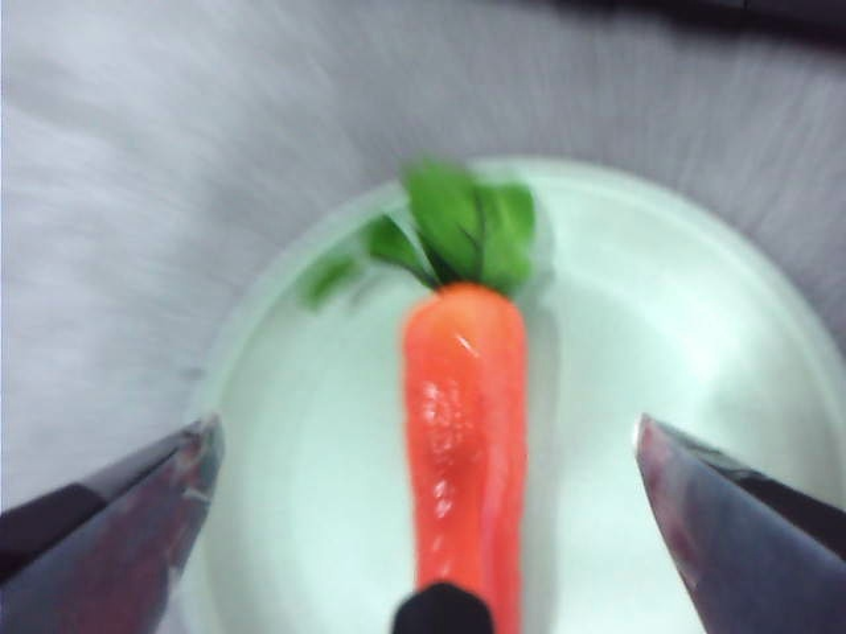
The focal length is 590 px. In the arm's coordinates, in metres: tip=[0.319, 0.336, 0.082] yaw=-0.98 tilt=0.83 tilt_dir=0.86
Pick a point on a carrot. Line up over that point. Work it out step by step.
Carrot: pixel (461, 422)
Where the gripper would land: (467, 460)
Error right in the picture ≈ -0.001 m
Error up in the picture ≈ 0.010 m
Picture right, in the arm's axes = (cos(yaw), sin(yaw)) = (cos(-0.98), sin(-0.98)) = (0.557, -0.830)
Picture up, in the arm's axes = (-sin(yaw), cos(yaw)) = (0.830, 0.557)
Move = error right * picture right + error up * picture up = -0.001 * (0.557, -0.830) + 0.010 * (0.830, 0.557) = (0.008, 0.006) m
New position = tip + move = (0.319, 0.336) + (0.008, 0.006) = (0.327, 0.342) m
Distance to move = sqrt(0.008^2 + 0.006^2) = 0.010 m
Already lined up (within 0.02 m)? 0.010 < 0.02, so yes
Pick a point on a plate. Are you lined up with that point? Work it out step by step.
Plate: pixel (662, 344)
Where the gripper would land: (467, 460)
Error right in the picture ≈ 0.059 m
Error up in the picture ≈ 0.039 m
Picture right, in the arm's axes = (cos(yaw), sin(yaw)) = (cos(-0.98), sin(-0.98)) = (0.557, -0.830)
Picture up, in the arm's axes = (-sin(yaw), cos(yaw)) = (0.830, 0.557)
Move = error right * picture right + error up * picture up = 0.059 * (0.557, -0.830) + 0.039 * (0.830, 0.557) = (0.065, -0.027) m
New position = tip + move = (0.319, 0.336) + (0.065, -0.027) = (0.384, 0.309) m
Distance to move = sqrt(0.065^2 + (-0.027)^2) = 0.070 m
Lined up (within 0.02 m)? 0.070 >= 0.02, so no
